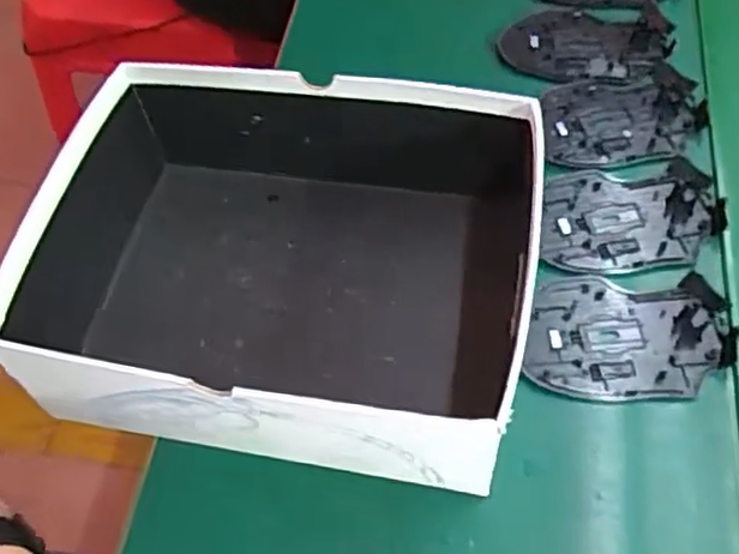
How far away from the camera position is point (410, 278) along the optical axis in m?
0.453

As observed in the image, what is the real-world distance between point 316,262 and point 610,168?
0.194m

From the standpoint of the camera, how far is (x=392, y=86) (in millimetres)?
428

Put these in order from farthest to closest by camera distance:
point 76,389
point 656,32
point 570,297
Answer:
point 656,32
point 570,297
point 76,389

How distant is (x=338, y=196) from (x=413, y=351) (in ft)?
0.391

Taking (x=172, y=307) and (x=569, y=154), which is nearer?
(x=172, y=307)

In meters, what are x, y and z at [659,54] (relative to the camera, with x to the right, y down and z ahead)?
(0.201, -0.154, 0.544)

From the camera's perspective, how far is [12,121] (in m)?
1.488

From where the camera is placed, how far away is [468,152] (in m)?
0.453

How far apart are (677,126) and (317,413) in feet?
1.068

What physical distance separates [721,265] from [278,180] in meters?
0.274

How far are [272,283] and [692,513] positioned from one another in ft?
0.832

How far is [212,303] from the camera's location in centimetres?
45.6

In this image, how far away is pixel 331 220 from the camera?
48.9 cm

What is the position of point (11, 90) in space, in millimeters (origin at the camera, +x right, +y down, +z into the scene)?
(-697, -363, 1515)

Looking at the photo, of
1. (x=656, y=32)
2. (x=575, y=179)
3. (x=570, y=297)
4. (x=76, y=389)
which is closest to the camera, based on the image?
(x=76, y=389)

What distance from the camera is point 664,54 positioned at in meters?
0.543

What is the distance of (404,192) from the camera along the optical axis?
0.488 m

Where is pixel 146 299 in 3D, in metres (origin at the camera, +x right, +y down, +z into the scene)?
(-0.129, 0.013, 0.454)

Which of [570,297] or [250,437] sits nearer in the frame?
[250,437]

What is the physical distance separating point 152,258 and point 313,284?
0.098m

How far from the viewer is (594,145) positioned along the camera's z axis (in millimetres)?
506

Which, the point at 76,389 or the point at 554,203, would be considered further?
the point at 554,203
